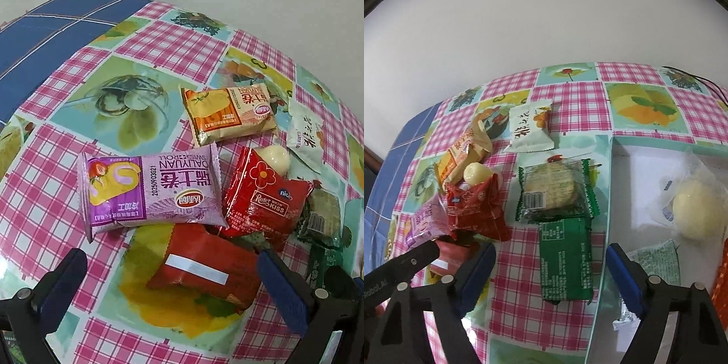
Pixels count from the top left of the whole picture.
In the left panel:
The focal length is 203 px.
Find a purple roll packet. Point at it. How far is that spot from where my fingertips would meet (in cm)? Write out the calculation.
Where the fingertips would meet: at (170, 245), depth ≈ 13.1 cm
Purple roll packet: at (152, 190), depth ≈ 12.6 cm
Forward = object depth - fingertip depth = 12.6 - 13.1 = -0.5 cm
Right of the fingertips ≈ -1.1 cm
Down from the fingertips ≈ -3.6 cm
Distance = √(forward² + right² + down²) = √((-0.5)² + (-1.1)² + (-3.6)²) = 3.8 cm
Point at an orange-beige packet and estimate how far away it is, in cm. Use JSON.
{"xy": [228, 111], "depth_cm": 16.9}
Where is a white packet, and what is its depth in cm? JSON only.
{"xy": [304, 134], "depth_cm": 19.2}
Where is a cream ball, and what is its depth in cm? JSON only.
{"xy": [274, 159], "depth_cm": 15.4}
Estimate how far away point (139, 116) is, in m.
0.182
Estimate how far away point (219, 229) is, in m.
0.150
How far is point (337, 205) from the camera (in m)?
0.174
